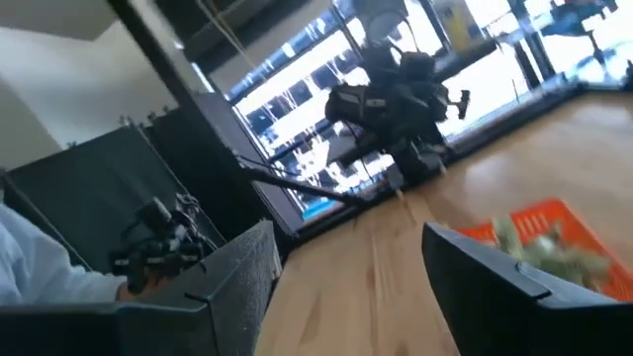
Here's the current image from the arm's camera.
> Checking: how far is the spot at pixel (85, 90) from my camera right now? Roughly is fine.
221 cm
> Let me know the depth of the spot at pixel (578, 129). Roughly is fine.
55 cm
> Work out how far the spot at pixel (512, 146) is from the camera's viewpoint. Roughly is fine.
64 cm
> Which sits in front relative to the camera, the spot at pixel (81, 53) or the spot at pixel (508, 132)?
the spot at pixel (508, 132)
> Depth to the spot at pixel (597, 82), please. Roughly is fine.
65 cm
